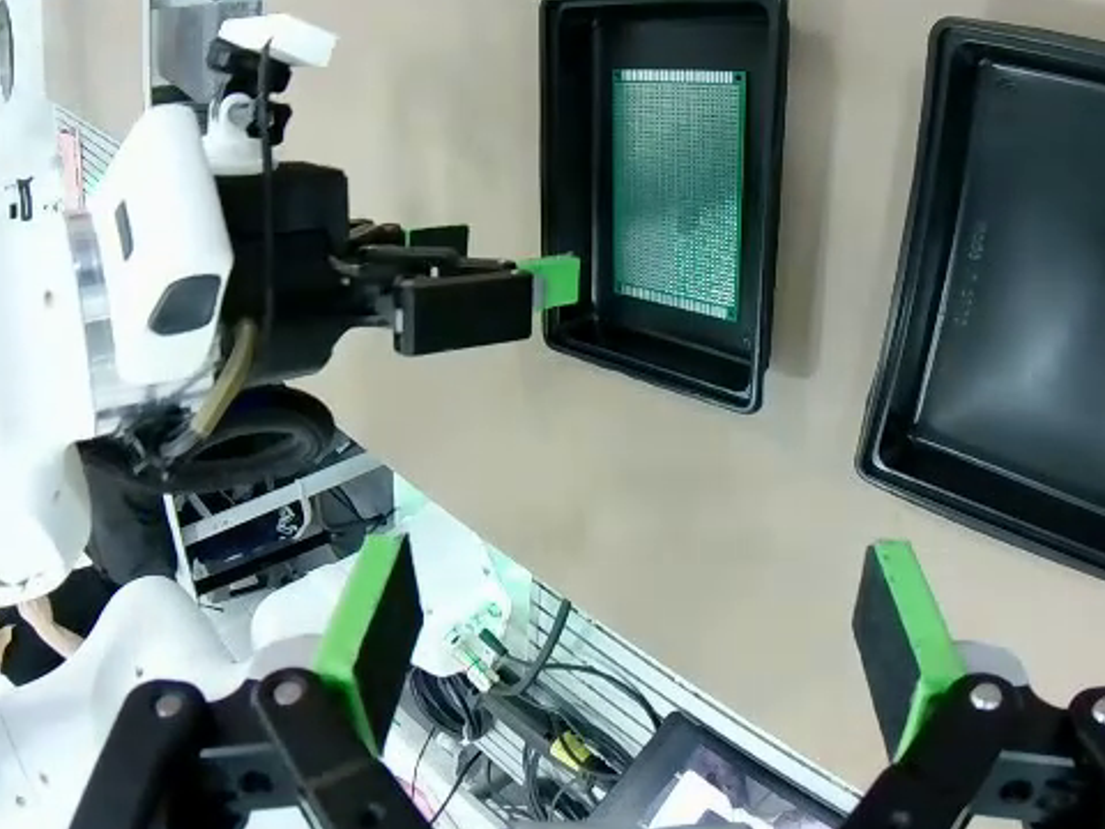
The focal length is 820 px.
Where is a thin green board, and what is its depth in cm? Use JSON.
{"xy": [675, 116], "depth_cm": 39.3}
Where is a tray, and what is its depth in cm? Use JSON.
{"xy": [1099, 203], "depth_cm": 27.3}
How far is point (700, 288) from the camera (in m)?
0.410
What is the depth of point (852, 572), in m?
0.390
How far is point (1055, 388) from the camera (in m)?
0.301
